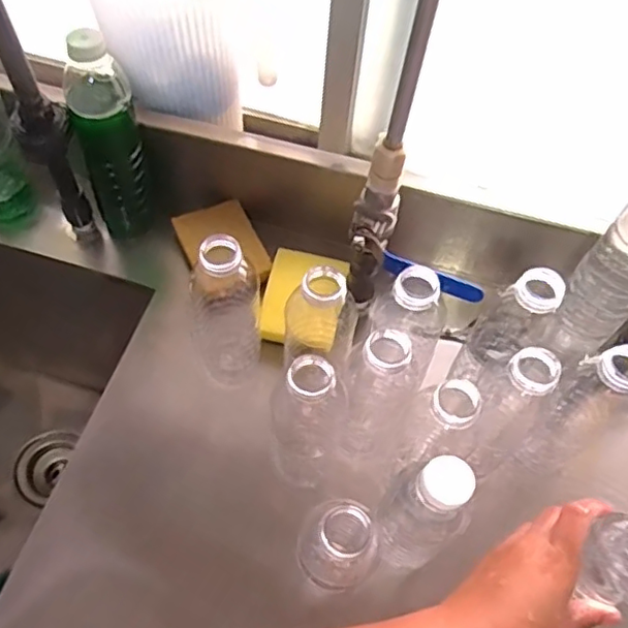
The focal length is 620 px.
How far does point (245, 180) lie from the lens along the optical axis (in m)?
0.732

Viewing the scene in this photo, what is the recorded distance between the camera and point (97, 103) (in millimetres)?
565

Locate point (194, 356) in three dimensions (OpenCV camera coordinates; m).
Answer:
(-0.120, 0.045, 0.612)

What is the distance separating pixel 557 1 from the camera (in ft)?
1.780

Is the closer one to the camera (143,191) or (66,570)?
(66,570)

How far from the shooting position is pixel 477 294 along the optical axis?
19.50 inches

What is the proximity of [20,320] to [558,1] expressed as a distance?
0.989m

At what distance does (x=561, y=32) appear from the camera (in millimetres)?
552

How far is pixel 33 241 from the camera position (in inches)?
28.25

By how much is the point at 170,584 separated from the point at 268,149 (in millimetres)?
460

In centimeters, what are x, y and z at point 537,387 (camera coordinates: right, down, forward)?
(14.9, 5.2, 43.0)

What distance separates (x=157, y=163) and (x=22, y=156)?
0.137 meters

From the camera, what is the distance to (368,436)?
57.4 centimetres

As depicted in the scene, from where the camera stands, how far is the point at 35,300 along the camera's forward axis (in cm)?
113.3

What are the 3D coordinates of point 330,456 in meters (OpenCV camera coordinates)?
(0.013, 0.133, 0.567)

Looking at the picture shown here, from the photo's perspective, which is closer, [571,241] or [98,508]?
[98,508]

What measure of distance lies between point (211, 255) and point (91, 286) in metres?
0.727

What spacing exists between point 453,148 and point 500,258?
0.124 meters

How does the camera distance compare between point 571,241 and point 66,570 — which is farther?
point 571,241

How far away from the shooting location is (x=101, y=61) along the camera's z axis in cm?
55.7

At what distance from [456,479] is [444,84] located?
361 millimetres
